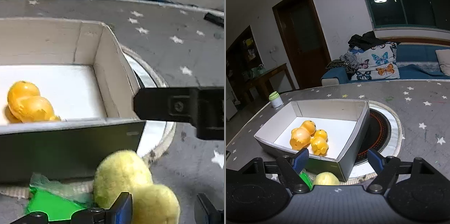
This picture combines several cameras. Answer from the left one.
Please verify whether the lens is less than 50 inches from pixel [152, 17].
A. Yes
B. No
A. Yes
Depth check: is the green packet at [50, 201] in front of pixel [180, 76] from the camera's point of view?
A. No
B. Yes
B. Yes
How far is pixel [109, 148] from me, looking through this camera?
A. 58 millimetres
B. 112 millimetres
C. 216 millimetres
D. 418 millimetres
C. 216 millimetres
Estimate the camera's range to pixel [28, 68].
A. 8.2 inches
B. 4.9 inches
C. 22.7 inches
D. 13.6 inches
D. 13.6 inches
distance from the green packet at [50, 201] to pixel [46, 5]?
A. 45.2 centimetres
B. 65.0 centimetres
A. 45.2 centimetres
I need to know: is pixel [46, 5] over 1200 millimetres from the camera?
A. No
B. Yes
A. No
